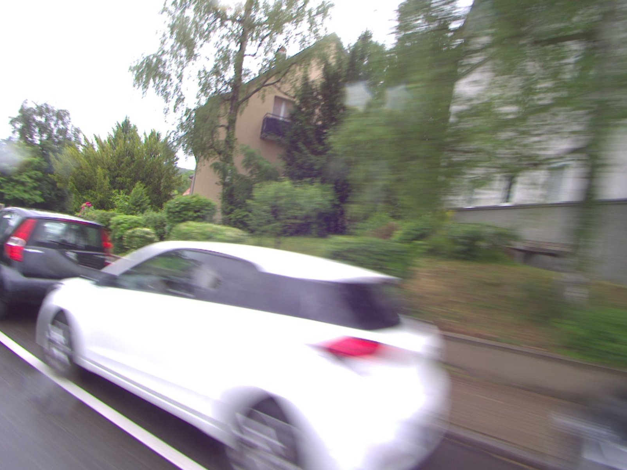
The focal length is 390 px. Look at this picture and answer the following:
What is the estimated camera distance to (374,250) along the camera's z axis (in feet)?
20.4

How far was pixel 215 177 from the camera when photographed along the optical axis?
69.7ft

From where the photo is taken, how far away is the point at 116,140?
26.4 metres

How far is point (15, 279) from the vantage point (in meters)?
5.02

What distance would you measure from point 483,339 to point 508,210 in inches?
351

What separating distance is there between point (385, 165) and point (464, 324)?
8.40 ft

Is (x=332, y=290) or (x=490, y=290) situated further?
(x=490, y=290)

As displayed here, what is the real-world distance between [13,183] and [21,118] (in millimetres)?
9175

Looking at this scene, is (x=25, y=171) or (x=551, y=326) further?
(x=25, y=171)

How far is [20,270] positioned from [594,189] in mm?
8027

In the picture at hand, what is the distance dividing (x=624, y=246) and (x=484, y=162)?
603 centimetres

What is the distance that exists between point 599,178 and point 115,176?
26.8 m

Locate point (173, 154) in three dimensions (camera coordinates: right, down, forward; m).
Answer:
(-6.39, -3.53, 17.42)

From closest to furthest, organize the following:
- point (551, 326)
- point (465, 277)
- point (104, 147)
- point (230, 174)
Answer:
point (551, 326) < point (465, 277) < point (230, 174) < point (104, 147)

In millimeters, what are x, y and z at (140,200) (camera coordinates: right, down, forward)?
(-7810, -1489, 17075)

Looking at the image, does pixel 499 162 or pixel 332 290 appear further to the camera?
pixel 499 162

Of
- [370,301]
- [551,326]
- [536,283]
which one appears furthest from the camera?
[536,283]

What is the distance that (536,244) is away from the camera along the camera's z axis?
439 inches

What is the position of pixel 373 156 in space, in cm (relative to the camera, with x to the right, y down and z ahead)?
(85, -108, 564)

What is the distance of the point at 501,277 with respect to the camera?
24.6 ft

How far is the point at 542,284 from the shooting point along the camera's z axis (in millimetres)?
6635

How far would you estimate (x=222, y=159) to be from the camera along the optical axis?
21.3 meters

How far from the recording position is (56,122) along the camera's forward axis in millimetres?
52920
